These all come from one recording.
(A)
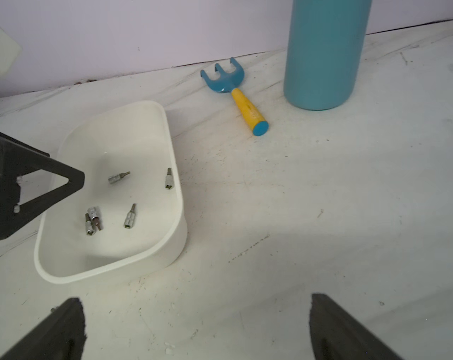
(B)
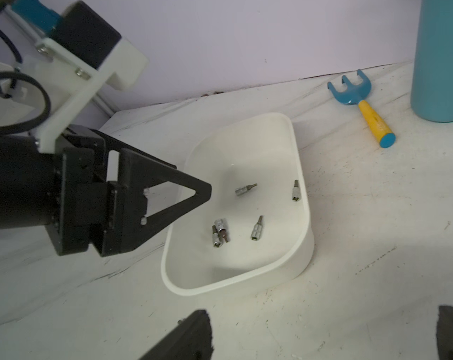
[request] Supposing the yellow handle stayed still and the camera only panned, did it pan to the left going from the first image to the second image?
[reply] Yes.
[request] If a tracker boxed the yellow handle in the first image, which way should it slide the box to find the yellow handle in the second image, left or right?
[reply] Right.
